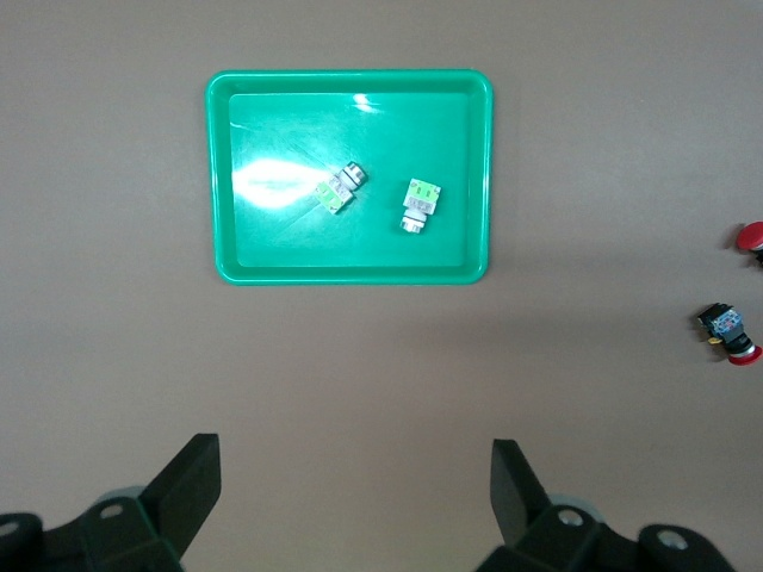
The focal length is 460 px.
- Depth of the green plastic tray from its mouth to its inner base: 2.3 centimeters
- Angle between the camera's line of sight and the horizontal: 81 deg
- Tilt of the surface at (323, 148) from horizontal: 0 deg
